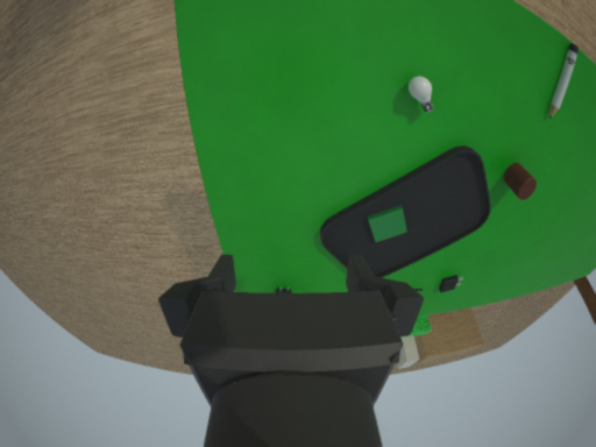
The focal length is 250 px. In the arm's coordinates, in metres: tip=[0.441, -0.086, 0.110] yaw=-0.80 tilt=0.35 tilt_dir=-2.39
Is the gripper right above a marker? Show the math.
Marker: pixel (555, 99)
Spot straight below the gripper: (292, 146)
Error right in the picture ≈ 0.353 m
Error up in the picture ≈ 0.125 m
Picture right, in the arm's axes = (cos(yaw), sin(yaw)) = (cos(-0.80), sin(-0.80)) = (0.697, -0.717)
Picture up, in the arm's axes = (-sin(yaw), cos(yaw)) = (0.717, 0.697)
Move = error right × picture right + error up × picture up = 0.353 × (0.697, -0.717) + 0.125 × (0.717, 0.697) = (0.336, -0.166) m
Goal = tip + move = (0.441, -0.086) + (0.336, -0.166) = (0.777, -0.252) m
Distance to move = √(0.336² + (-0.166)²) = 0.375 m
Lined up (within 0.02 m)? 0.375 ≥ 0.02, so no
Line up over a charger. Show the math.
Charger: pixel (449, 283)
Spot straight below the gripper: (292, 146)
Error right in the picture ≈ 0.326 m
Error up in the picture ≈ -0.272 m
Picture right, in the arm's axes = (cos(yaw), sin(yaw)) = (cos(-0.80), sin(-0.80)) = (0.697, -0.717)
Picture up, in the arm's axes = (-sin(yaw), cos(yaw)) = (0.717, 0.697)
Move = error right × picture right + error up × picture up = 0.326 × (0.697, -0.717) + (-0.272) × (0.717, 0.697) = (0.032, -0.423) m
Goal = tip + move = (0.441, -0.086) + (0.032, -0.423) = (0.473, -0.509) m
Distance to move = √(0.032² + (-0.423)²) = 0.424 m
Already lined up (within 0.02 m)? 0.424 ≥ 0.02, so no
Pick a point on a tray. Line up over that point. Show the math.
Tray: pixel (428, 212)
Spot straight below the gripper: (292, 146)
Error right in the picture ≈ 0.197 m
Error up in the picture ≈ -0.090 m
Picture right, in the arm's axes = (cos(yaw), sin(yaw)) = (cos(-0.80), sin(-0.80)) = (0.697, -0.717)
Picture up, in the arm's axes = (-sin(yaw), cos(yaw)) = (0.717, 0.697)
Move = error right × picture right + error up × picture up = 0.197 × (0.697, -0.717) + (-0.090) × (0.717, 0.697) = (0.073, -0.204) m
Goal = tip + move = (0.441, -0.086) + (0.073, -0.204) = (0.514, -0.290) m
Distance to move = √(0.073² + (-0.204)²) = 0.217 m
Already lined up (within 0.02 m)? 0.217 ≥ 0.02, so no
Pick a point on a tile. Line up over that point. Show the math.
Tile: pixel (388, 224)
Spot straight below the gripper: (292, 146)
Error right in the picture ≈ 0.133 m
Error up in the picture ≈ -0.107 m
Picture right, in the arm's axes = (cos(yaw), sin(yaw)) = (cos(-0.80), sin(-0.80)) = (0.697, -0.717)
Picture up, in the arm's axes = (-sin(yaw), cos(yaw)) = (0.717, 0.697)
Move = error right × picture right + error up × picture up = 0.133 × (0.697, -0.717) + (-0.107) × (0.717, 0.697) = (0.016, -0.170) m
Goal = tip + move = (0.441, -0.086) + (0.016, -0.170) = (0.457, -0.256) m
Distance to move = √(0.016² + (-0.170)²) = 0.171 m
Already lined up (within 0.02 m)? 0.171 ≥ 0.02, so no
